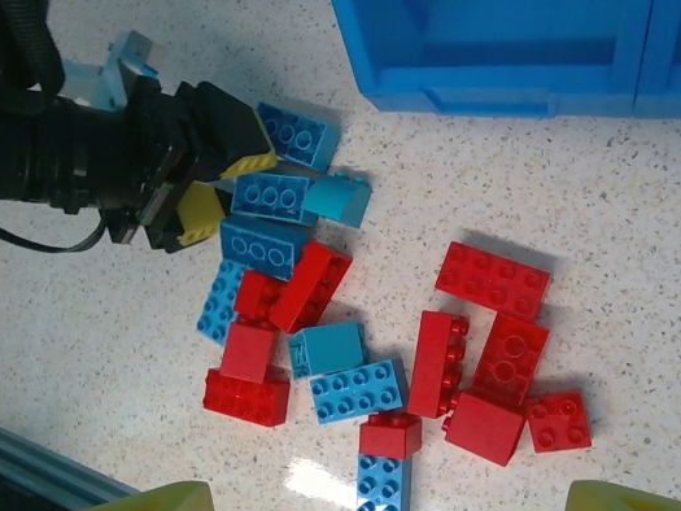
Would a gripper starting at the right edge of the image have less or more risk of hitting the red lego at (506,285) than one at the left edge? more
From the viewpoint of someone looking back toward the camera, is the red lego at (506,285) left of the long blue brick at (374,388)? yes
